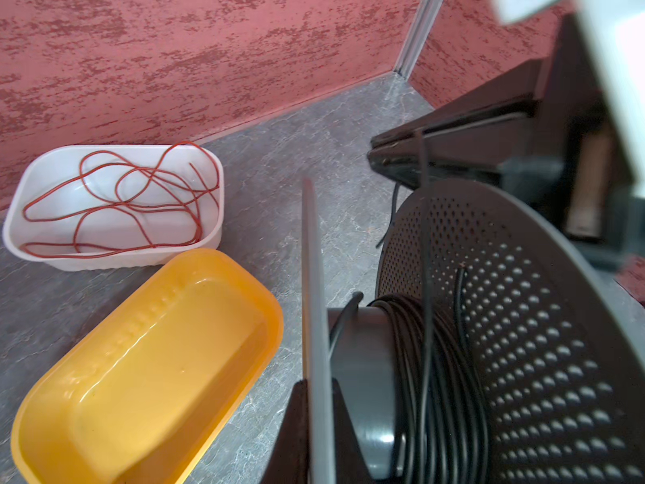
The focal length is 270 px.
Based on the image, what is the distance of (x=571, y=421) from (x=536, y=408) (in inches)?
0.39

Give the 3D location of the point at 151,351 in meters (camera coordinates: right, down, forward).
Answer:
(-0.213, 0.127, 0.332)

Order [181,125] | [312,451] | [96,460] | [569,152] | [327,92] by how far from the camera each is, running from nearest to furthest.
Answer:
1. [312,451]
2. [569,152]
3. [96,460]
4. [181,125]
5. [327,92]

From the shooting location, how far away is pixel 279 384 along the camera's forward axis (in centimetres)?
34.8

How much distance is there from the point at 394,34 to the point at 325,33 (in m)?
0.22

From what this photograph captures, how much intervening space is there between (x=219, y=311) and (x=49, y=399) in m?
0.18

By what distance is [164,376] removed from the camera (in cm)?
32.4

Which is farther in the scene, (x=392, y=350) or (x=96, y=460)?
(x=96, y=460)

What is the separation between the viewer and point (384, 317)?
0.13 metres

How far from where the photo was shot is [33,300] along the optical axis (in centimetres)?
33.6

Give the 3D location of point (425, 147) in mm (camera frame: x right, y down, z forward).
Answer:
(49, -42, 131)

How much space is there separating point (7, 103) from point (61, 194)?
0.11 meters

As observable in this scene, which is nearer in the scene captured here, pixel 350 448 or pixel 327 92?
pixel 350 448

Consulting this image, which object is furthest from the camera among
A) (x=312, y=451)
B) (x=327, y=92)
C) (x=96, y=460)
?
(x=327, y=92)

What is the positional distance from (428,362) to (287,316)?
301mm

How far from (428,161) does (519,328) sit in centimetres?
7.5

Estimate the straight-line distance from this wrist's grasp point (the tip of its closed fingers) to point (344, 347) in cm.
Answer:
2.4

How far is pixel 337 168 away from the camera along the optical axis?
20.66 inches

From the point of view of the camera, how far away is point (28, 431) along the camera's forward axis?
0.792 ft

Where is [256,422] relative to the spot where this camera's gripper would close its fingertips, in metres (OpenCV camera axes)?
(-0.076, 0.152, 0.232)

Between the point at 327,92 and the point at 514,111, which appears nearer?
the point at 514,111

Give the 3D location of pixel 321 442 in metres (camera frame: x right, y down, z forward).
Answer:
(0.000, 0.043, 0.062)

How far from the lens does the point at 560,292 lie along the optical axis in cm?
7.3

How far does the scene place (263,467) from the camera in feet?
1.01

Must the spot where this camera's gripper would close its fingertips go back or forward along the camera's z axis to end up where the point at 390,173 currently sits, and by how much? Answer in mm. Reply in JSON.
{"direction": "forward", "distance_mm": 63}

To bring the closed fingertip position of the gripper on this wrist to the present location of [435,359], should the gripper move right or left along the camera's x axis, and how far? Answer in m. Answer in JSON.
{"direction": "right", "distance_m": 0.048}

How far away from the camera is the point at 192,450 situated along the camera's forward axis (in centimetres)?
29.5
